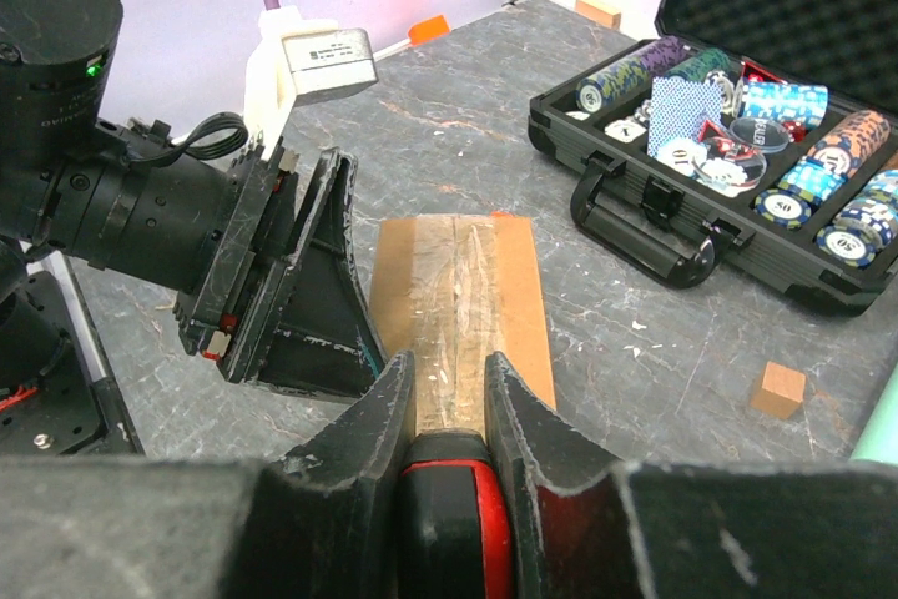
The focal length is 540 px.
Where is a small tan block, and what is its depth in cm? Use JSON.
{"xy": [782, 381], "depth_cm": 36.2}
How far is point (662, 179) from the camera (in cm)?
44.5
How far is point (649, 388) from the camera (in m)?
0.391
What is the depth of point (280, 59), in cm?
22.4
